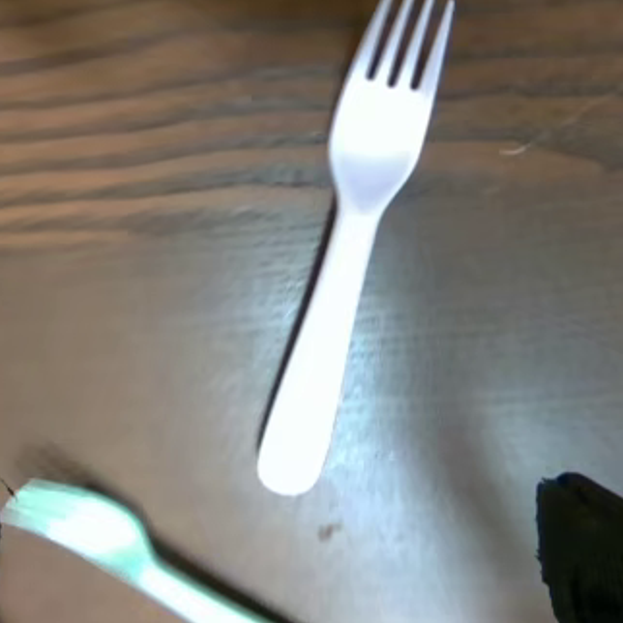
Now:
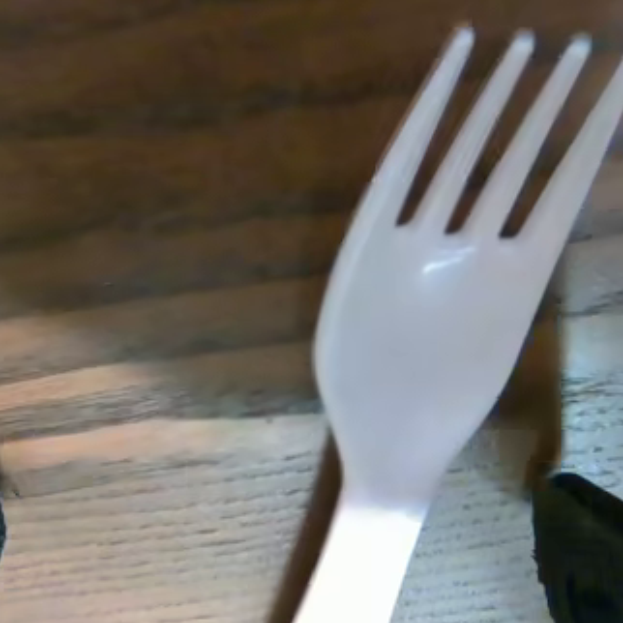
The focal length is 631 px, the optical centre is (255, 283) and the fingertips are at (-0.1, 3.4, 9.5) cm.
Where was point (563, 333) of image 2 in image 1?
[438, 151]
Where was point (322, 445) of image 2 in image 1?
[328, 206]
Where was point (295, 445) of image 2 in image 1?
[314, 208]
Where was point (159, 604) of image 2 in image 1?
[227, 321]
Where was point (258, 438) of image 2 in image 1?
[294, 203]
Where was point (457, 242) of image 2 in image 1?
[394, 90]
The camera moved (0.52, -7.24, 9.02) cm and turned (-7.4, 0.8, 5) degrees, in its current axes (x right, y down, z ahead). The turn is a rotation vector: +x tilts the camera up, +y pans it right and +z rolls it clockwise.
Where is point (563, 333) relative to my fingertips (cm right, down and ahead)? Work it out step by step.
In image 1: (438, 151)
Lens distortion: small
Corrected for the turn = (438, 151) rotated by (7.4, -0.8, -5) degrees = (419, 48)
Disparity in y = 48 - 333 = -285 px
Pixels from centre = 48 - 283 = -235 px
Depth = (focal length * move down - pixels from centre * move ahead) / disparity = (631 * (-7.24) - (-235) * 9.02) / (-285) = (-4568.44 - (-2119.7)) / (-285) = -2448.74 / (-285) = 8.6 cm
Right of the camera = (x - centre x) * depth / focal length = (563 - 255) * 8.6 / 631 = 4.2 cm
Down from the camera = (y - centre y) * depth / focal length = (333 - 283) * 8.6 / 631 = 0.7 cm
From the fingertips = (right, down, depth) - fingertips = (4.2, 0.7, 8.6) - (-0.1, 3.4, 9.5) = (4.3, -2.7, -0.9) cm
Between the fingers? no
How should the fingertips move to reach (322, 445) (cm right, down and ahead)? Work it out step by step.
In image 1: (328, 206)
Lens distortion: small
Corrected for the turn = (328, 206) rotated by (7.4, -0.8, -5) degrees = (310, 116)
Disparity in y = 116 - 445 = -329 px
Pixels from centre = 116 - 283 = -167 px
Depth = (focal length * move down - pixels from centre * move ahead) / disparity = (631 * (-7.24) - (-167) * 9.02) / (-329) = (-4568.44 - (-1506.34)) / (-329) = -3062.1 / (-329) = 9.3 cm
Right of the camera = (x - centre x) * depth / focal length = (322 - 255) * 9.3 / 631 = 1.0 cm
Down from the camera = (y - centre y) * depth / focal length = (445 - 283) * 9.3 / 631 = 2.4 cm
From the fingertips = (right, down, depth) - fingertips = (1.0, 2.4, 9.3) - (-0.1, 3.4, 9.5) = (1.1, -1.0, -0.2) cm
Between the fingers? yes
